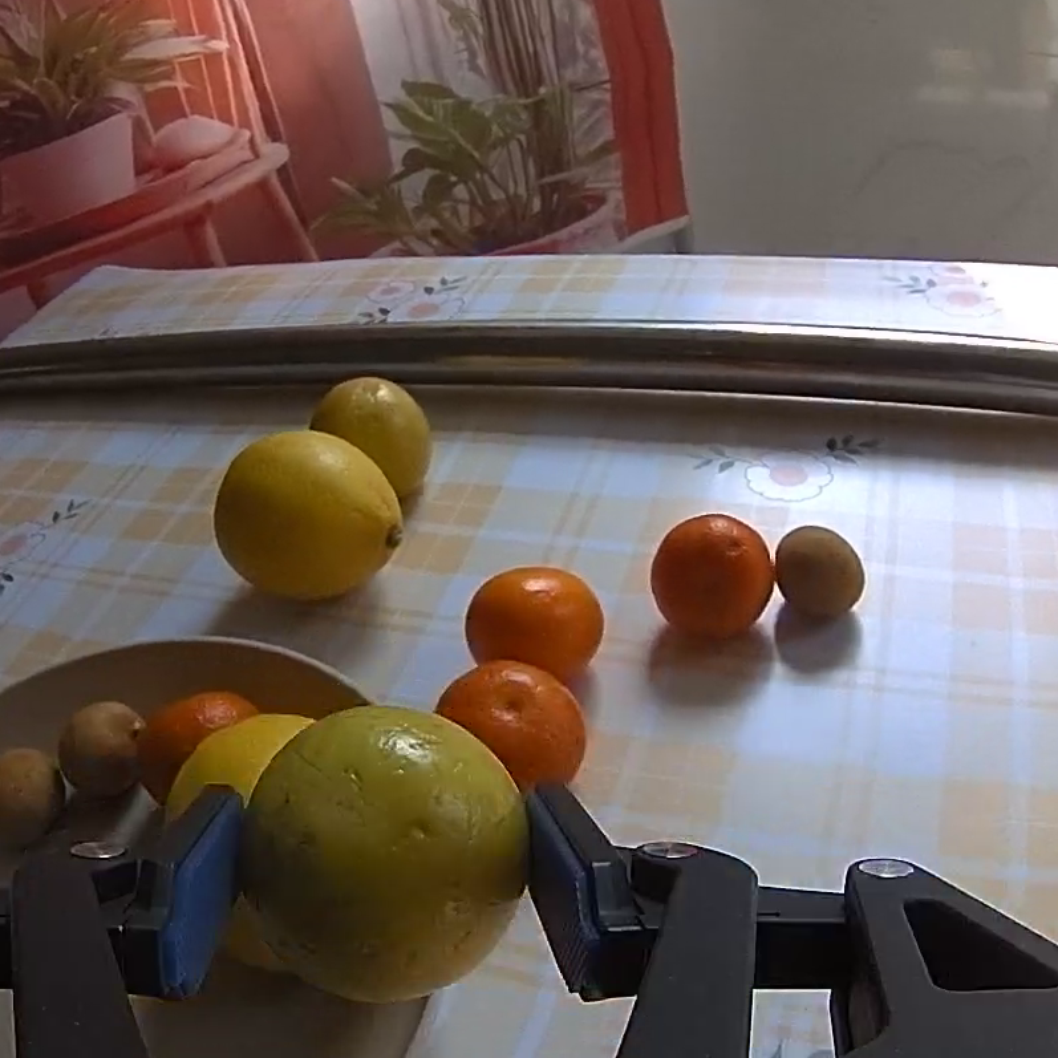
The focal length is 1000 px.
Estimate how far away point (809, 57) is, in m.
1.130
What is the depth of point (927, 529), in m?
0.290
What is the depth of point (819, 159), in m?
1.224
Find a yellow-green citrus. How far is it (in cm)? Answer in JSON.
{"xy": [386, 851], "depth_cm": 12.1}
